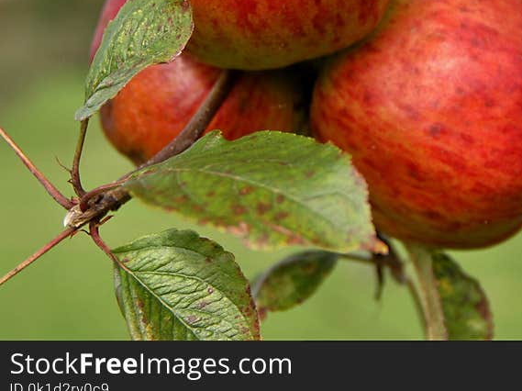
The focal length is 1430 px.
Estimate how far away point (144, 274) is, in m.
0.328
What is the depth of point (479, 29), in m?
0.372
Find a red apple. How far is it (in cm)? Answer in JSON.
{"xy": [462, 97], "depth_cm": 36.6}
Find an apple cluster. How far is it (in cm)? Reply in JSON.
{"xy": [349, 16], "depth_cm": 35.4}
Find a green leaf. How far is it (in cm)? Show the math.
Position in the image: (264, 191)
Endpoints: (136, 171), (369, 207)
Apparent size = √((369 - 136)² + (207 - 171)²) = 236 px
Real size ≈ 4.9 cm
Distance from the camera = focal length · real size / apparent size = 1430 · 4.9 / 236 = 29.7 cm
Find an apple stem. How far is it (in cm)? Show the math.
Position in the image: (172, 149)
Endpoints: (75, 226), (237, 77)
Apparent size = √((237 - 75)² + (226 - 77)²) = 220 px
Real size ≈ 5.1 cm
Distance from the camera = focal length · real size / apparent size = 1430 · 5.1 / 220 = 33.1 cm
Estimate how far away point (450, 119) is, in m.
0.366
